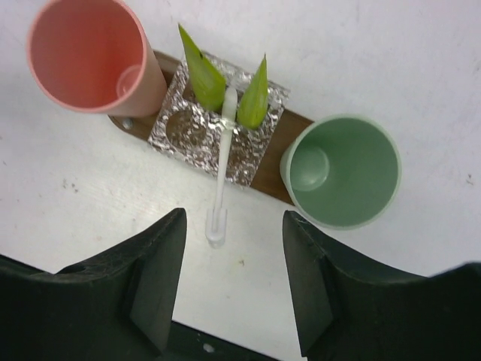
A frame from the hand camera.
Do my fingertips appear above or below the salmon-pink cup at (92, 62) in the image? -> In the image, the fingertips are below the salmon-pink cup at (92, 62).
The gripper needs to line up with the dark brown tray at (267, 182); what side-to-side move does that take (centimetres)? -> Close to 3.7 centimetres right.
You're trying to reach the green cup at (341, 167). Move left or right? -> Right, no doubt.
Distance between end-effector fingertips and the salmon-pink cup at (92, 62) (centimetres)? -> I'd put it at 23.4 centimetres.
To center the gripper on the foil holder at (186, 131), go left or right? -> Left, as far as I can tell.
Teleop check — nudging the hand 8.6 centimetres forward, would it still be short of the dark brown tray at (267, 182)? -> Yep.
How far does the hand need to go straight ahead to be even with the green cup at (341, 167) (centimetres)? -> It's 13.4 centimetres.
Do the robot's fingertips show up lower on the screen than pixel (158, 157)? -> Yep.
